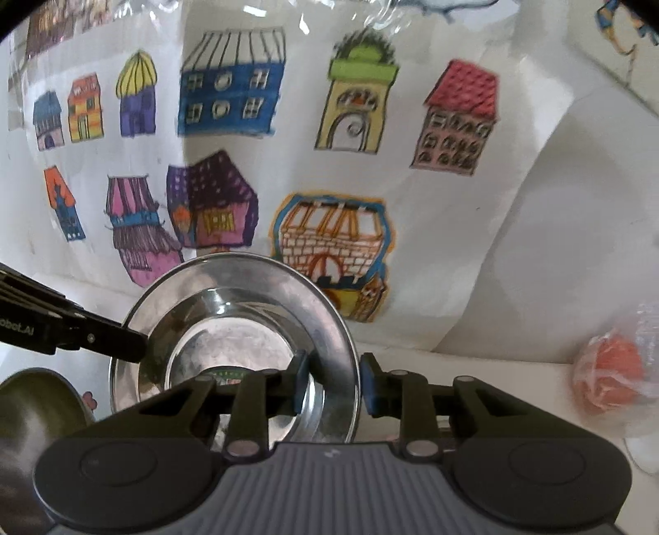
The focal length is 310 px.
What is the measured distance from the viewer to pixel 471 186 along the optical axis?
151 millimetres

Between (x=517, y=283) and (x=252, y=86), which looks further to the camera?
(x=517, y=283)

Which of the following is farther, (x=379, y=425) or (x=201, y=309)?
(x=379, y=425)

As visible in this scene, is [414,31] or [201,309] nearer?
[414,31]

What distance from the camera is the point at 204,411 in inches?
2.75

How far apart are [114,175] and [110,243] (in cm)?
7.1

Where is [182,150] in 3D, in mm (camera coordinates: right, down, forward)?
(-87, -79, 149)

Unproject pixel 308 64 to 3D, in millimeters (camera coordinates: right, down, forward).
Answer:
(-11, -105, 116)

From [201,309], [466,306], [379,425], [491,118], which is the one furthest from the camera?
[466,306]

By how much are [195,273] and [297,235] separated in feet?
0.215

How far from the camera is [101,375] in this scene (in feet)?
0.601

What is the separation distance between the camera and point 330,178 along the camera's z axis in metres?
0.159

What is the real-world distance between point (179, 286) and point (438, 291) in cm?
16.5

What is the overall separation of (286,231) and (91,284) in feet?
0.754

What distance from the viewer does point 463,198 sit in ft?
0.513

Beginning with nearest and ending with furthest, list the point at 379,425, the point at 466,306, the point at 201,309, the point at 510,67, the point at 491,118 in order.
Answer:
the point at 510,67
the point at 491,118
the point at 201,309
the point at 379,425
the point at 466,306

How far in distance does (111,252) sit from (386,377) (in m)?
0.248

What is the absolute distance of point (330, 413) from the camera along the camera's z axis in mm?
133

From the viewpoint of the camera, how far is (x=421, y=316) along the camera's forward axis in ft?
0.695

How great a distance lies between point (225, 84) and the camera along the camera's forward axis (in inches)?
4.88

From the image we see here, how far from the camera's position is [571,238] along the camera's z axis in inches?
6.24

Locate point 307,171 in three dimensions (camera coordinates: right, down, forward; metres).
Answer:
(-0.014, -0.062, 0.157)

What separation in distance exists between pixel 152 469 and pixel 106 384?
202 mm
